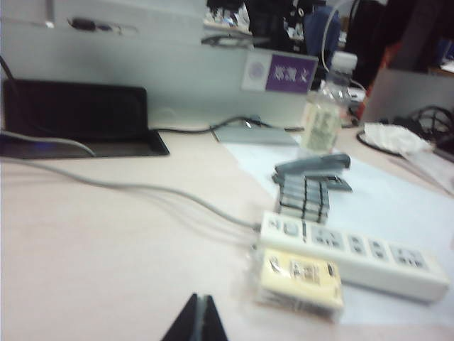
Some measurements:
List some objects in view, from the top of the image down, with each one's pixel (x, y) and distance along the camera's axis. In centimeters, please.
- purple and white name card: [264, 70]; 69.9 cm
- black cable: [23, 106]; 52.5 cm
- clear plastic bottle: [325, 111]; 57.2 cm
- black cable: [430, 112]; 96.5 cm
- black cable: [355, 120]; 93.0 cm
- black cable: [259, 123]; 75.0 cm
- black cable: [360, 134]; 82.4 cm
- crumpled white tissue: [397, 139]; 75.1 cm
- gray cable: [70, 142]; 49.4 cm
- gray stapler: [325, 169]; 52.0 cm
- white paper sheet: [381, 204]; 51.4 cm
- white power strip: [398, 268]; 32.6 cm
- yellow box: [295, 282]; 29.2 cm

